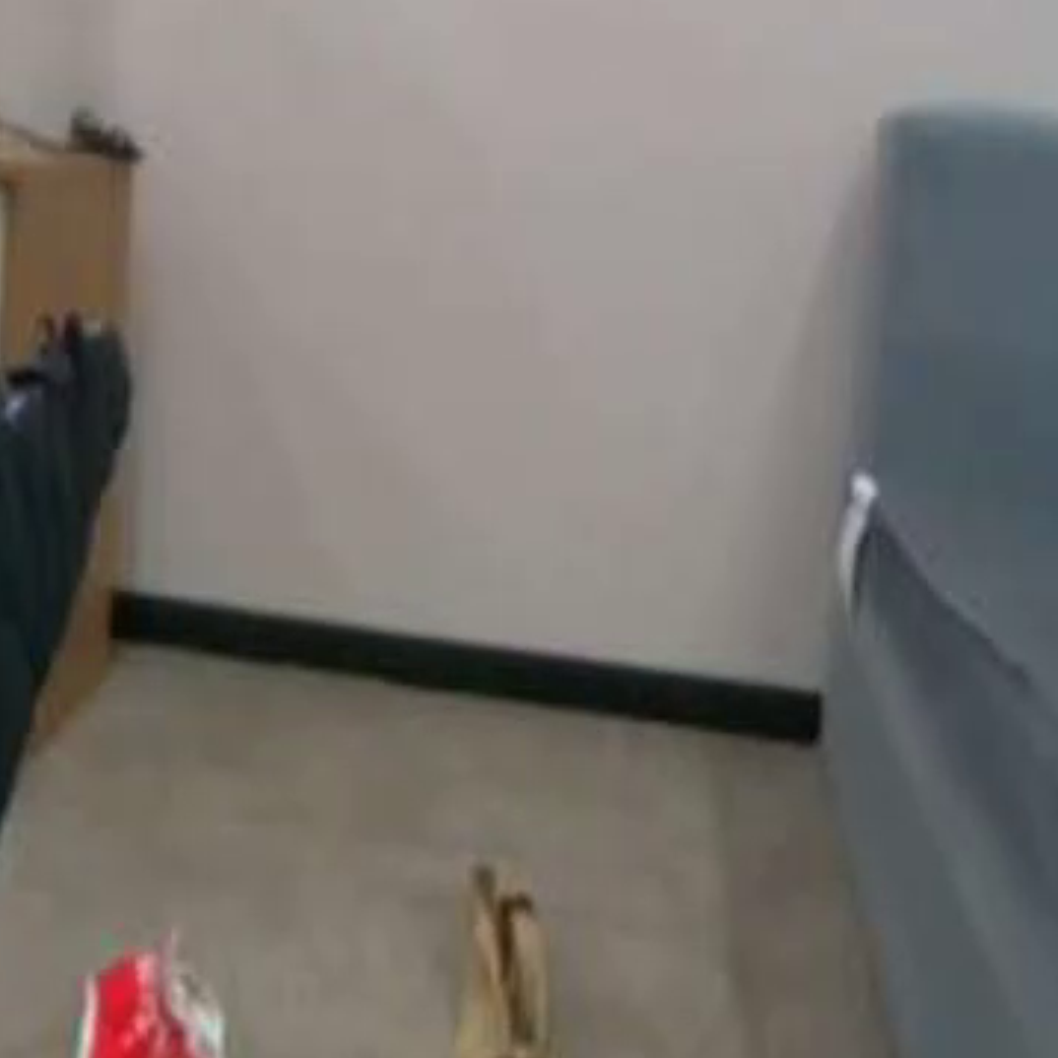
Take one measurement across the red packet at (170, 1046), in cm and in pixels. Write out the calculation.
Real span: about 10.0 cm
Edge pixels: (78, 1046), (226, 1046)
Span in the image = 226 - 78 = 148 px
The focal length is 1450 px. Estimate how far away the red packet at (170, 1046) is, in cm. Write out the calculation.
Distance from the camera = focal length * real span / span in the image = 1450 * 10.0 / 148 = 98.0 cm
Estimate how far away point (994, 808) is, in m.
0.861
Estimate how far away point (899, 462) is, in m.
1.550
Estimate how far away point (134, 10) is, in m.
1.672
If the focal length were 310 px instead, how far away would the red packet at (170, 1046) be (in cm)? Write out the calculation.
Distance from the camera = focal length * real span / span in the image = 310 * 10.0 / 148 = 20.9 cm
